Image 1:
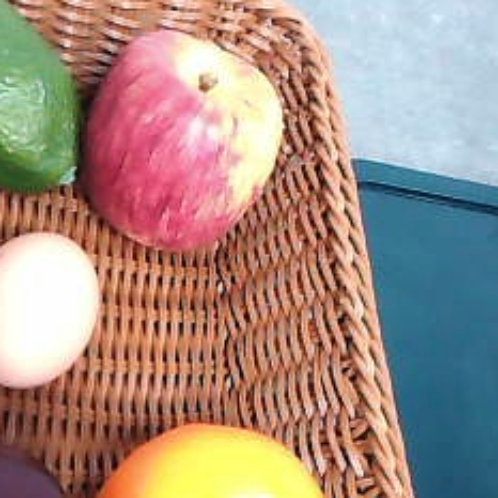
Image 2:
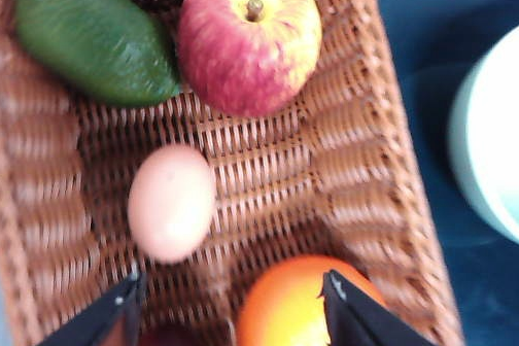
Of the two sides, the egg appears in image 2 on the left.
